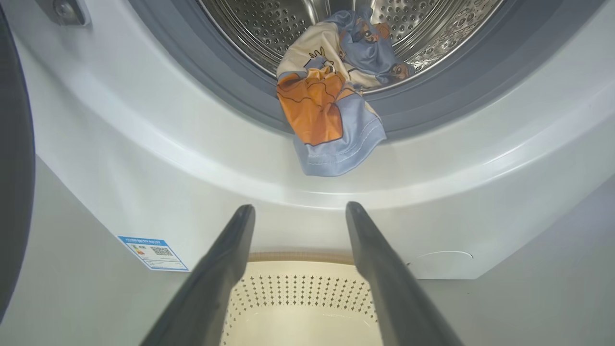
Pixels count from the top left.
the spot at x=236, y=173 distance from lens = 24.4 cm
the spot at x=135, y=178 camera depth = 23.1 cm
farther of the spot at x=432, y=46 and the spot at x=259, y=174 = the spot at x=432, y=46
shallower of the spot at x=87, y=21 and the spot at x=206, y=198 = the spot at x=87, y=21
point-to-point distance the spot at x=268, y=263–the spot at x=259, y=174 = 12.4 cm
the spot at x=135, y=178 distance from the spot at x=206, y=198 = 7.0 cm
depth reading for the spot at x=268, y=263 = 29.9 cm
